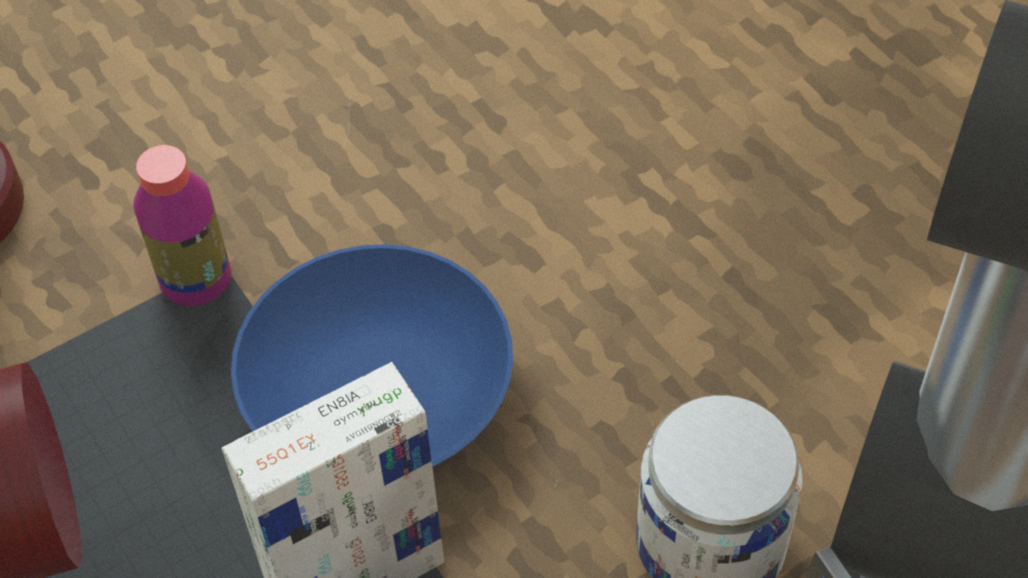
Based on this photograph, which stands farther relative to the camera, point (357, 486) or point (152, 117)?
point (152, 117)

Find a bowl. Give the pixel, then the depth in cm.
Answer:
(373,328), 108.9 cm

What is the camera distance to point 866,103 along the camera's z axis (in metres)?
1.199

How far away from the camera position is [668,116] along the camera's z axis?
3.922ft

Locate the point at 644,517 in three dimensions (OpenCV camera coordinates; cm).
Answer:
(7.3, 12.9, 94.5)

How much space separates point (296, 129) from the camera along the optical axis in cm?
119.6

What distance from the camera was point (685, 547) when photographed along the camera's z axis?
91.9 cm

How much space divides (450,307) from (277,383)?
0.120 metres

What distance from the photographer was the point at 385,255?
108.5 centimetres

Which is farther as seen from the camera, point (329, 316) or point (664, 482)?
point (329, 316)

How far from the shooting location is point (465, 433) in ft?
3.345

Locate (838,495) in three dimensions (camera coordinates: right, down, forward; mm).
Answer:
(196, 125, 1017)

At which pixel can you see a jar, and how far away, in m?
[718, 491], 0.904 m

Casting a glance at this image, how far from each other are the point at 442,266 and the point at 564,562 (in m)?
0.209

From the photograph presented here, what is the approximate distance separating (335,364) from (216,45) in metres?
0.306

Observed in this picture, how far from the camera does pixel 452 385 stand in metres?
1.062

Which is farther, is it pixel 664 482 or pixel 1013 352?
pixel 664 482

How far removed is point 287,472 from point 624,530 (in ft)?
0.829

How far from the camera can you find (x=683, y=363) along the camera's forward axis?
107.5cm
